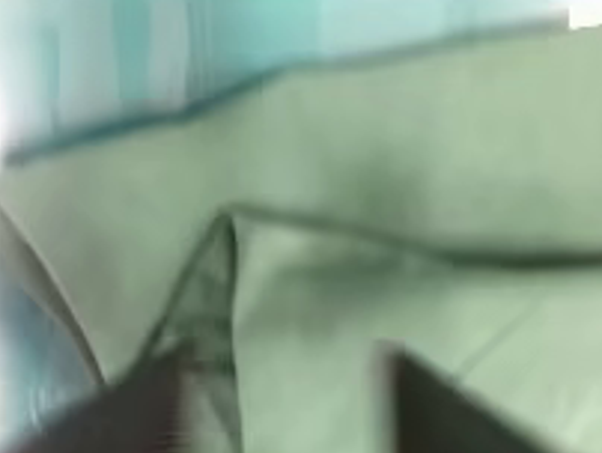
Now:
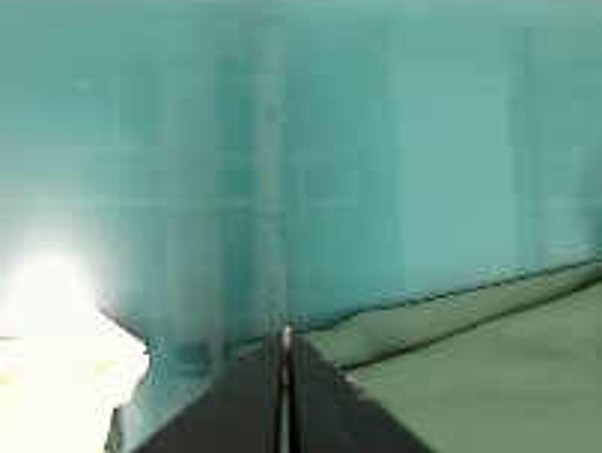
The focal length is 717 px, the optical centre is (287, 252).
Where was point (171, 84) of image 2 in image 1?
out of view
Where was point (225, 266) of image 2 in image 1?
out of view
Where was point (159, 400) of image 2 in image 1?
out of view
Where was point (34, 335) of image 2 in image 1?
out of view
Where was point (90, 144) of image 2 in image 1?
out of view
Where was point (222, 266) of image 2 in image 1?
out of view
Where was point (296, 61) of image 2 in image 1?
out of view
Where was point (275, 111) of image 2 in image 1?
out of view
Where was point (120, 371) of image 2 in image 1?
out of view
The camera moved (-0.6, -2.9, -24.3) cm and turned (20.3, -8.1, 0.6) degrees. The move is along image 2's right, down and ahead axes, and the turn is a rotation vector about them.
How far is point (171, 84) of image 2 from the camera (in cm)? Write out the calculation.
Match in image 1: out of view, so can't triangulate
Depth ≈ 50.7 cm
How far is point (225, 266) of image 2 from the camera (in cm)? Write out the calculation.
Match in image 1: out of view, so can't triangulate
Depth ≈ 49.2 cm
